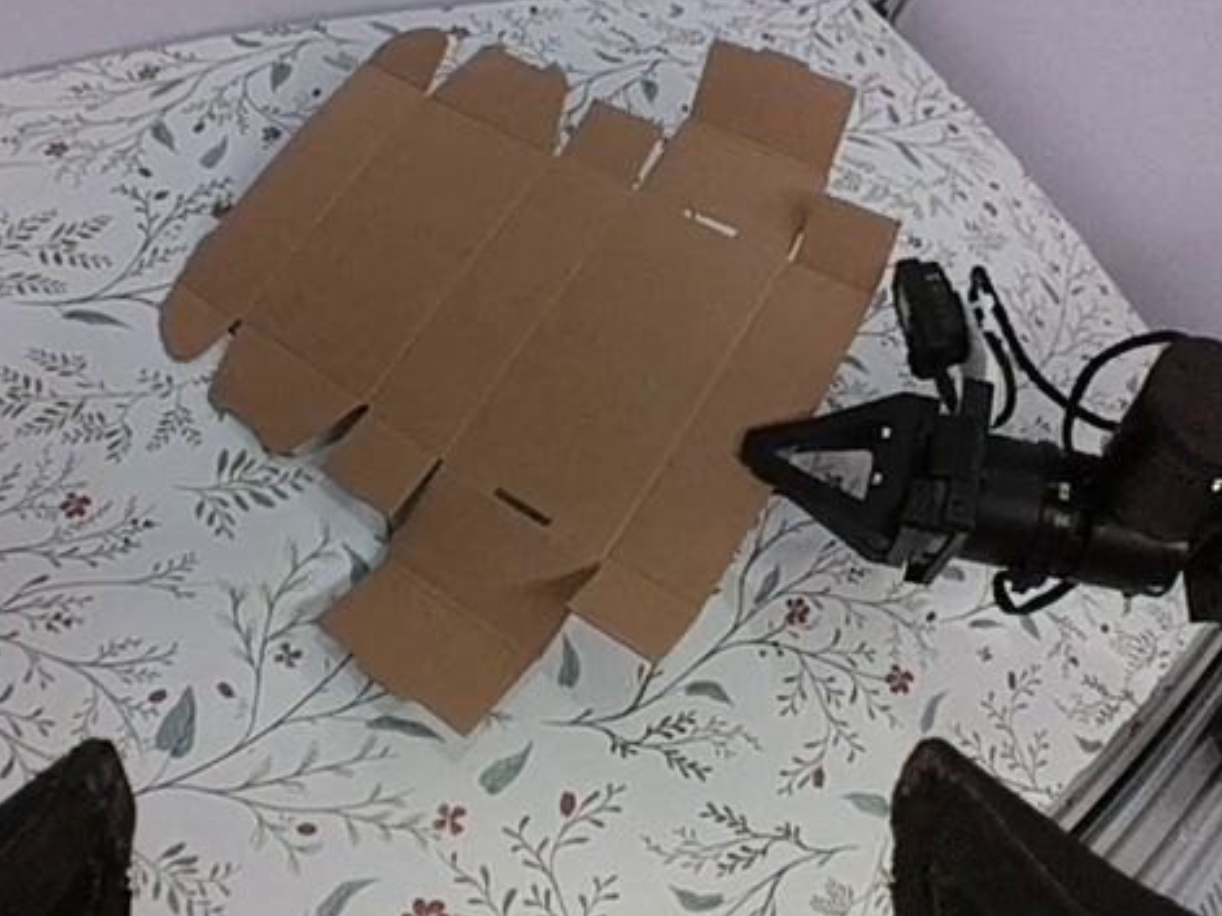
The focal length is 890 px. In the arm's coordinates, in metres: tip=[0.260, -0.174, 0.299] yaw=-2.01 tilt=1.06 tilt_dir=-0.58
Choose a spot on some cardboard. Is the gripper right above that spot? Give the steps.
Cardboard: pixel (538, 349)
Where the gripper would land: (350, 861)
Offset right in the image ~ 0.069 m
Offset up in the image ~ 0.236 m
Image right, in the arm's axes = (cos(yaw), sin(yaw)) = (cos(-2.01), sin(-2.01)) = (-0.425, -0.905)
Image up, in the arm's axes = (-sin(yaw), cos(yaw)) = (0.905, -0.425)
Move = offset right * image right + offset up * image up = 0.069 * (-0.425, -0.905) + 0.236 * (0.905, -0.425) = (0.184, -0.163) m
Target = tip + move = (0.260, -0.174) + (0.184, -0.163) = (0.444, -0.337) m
Distance to move = sqrt(0.184**2 + (-0.163)**2) = 0.246 m
Lined up (within 0.02 m)? 0.246 >= 0.02, so no
